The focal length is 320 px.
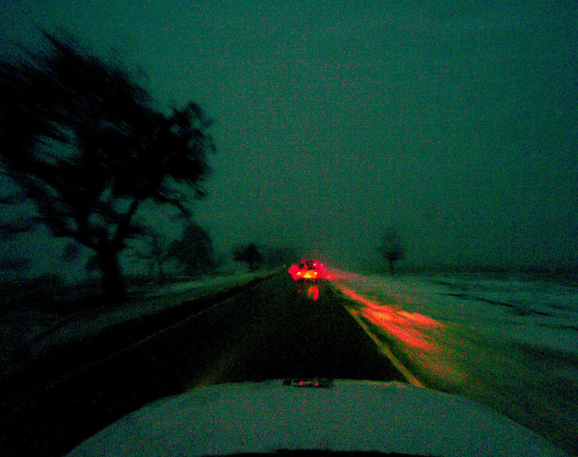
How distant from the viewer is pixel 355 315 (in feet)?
27.5

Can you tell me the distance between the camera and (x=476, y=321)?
7137mm

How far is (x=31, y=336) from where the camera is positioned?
6397 millimetres

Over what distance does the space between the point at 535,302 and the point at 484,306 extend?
149 inches

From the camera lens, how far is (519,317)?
8371 mm

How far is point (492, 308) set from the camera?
9941 mm

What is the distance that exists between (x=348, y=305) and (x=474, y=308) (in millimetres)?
4153

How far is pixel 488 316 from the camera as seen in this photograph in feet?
26.0

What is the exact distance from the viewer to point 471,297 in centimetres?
1343

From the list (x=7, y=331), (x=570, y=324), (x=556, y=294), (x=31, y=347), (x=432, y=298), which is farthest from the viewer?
(x=556, y=294)

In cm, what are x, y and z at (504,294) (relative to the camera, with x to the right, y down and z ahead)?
(1173, 353, 1625)

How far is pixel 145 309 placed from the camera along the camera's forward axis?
9814 mm

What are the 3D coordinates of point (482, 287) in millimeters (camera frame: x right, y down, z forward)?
(12479, 3719, 19291)

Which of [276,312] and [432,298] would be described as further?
[432,298]

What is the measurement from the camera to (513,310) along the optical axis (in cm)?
954

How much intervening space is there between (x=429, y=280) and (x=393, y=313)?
19389 mm

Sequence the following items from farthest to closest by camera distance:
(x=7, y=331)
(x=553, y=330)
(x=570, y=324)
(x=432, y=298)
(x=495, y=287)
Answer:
(x=495, y=287) → (x=432, y=298) → (x=7, y=331) → (x=570, y=324) → (x=553, y=330)

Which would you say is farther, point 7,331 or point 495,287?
point 495,287

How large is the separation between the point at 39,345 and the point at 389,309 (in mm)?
8108

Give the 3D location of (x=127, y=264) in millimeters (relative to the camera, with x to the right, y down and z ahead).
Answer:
(-6600, 1513, 13313)

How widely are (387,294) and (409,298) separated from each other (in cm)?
155

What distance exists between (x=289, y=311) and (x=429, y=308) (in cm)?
439

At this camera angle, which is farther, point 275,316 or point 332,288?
point 332,288
